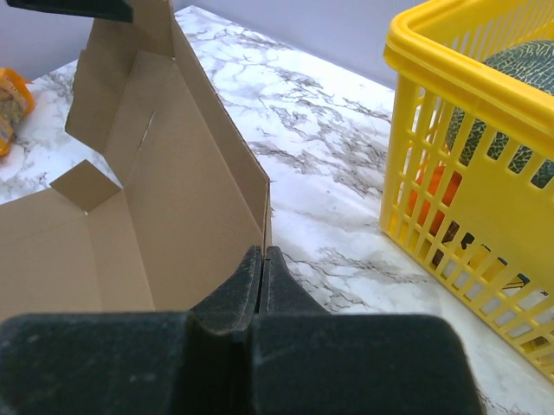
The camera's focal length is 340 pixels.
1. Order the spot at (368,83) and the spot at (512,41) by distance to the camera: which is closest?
the spot at (512,41)
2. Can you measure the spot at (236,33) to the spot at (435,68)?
roughly 0.603 metres
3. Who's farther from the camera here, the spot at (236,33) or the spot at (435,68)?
the spot at (236,33)
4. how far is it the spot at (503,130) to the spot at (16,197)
roughly 0.558 metres
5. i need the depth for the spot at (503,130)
roughly 0.194 metres
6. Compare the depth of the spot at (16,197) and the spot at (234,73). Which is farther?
the spot at (234,73)
